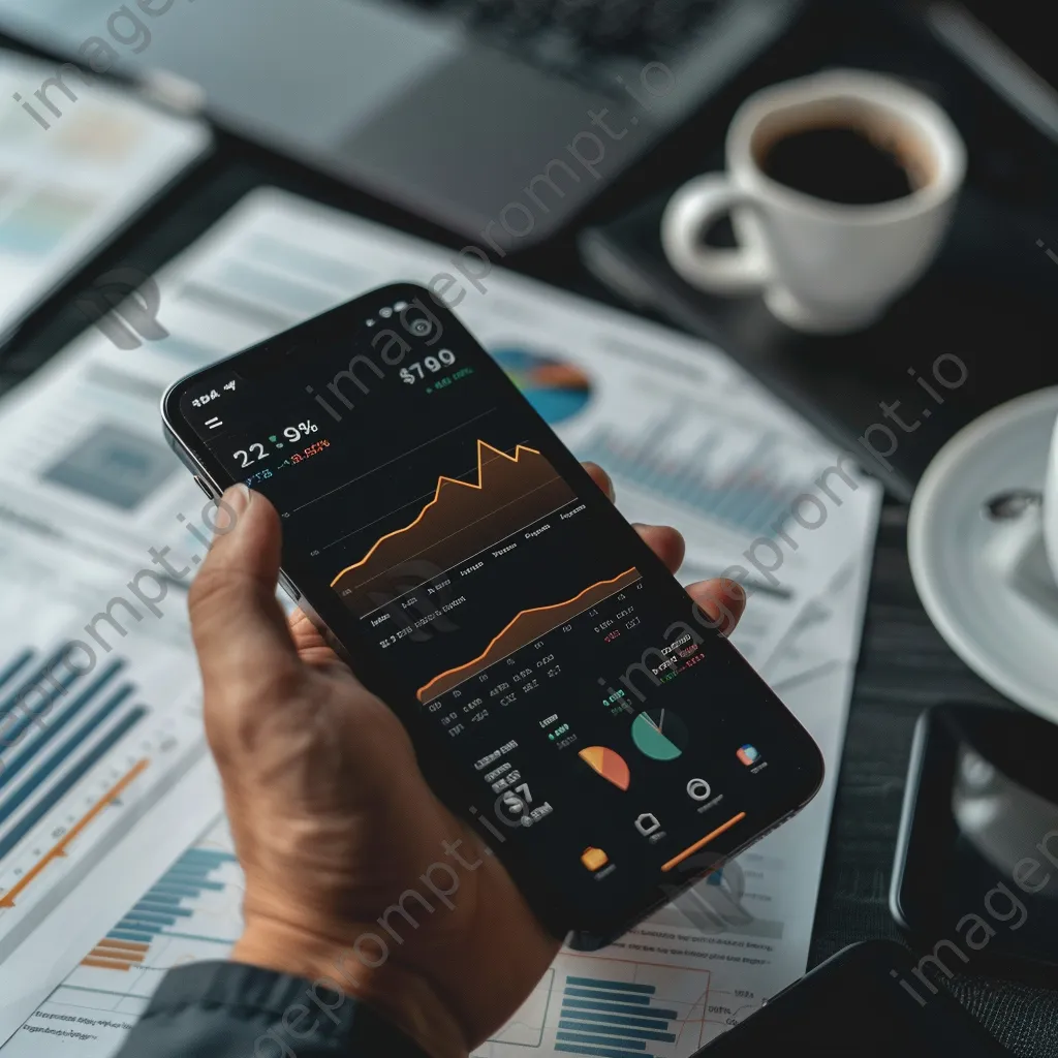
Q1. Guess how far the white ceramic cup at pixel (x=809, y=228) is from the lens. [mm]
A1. 507 mm

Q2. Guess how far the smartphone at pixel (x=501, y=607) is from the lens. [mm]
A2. 423 mm

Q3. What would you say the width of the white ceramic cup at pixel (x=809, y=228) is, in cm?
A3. 7.3 cm

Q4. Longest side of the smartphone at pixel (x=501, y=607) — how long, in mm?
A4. 160 mm

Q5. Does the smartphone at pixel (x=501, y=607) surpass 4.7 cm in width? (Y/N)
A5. Y

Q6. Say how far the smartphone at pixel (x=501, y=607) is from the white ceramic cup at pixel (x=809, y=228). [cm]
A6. 15.8 cm

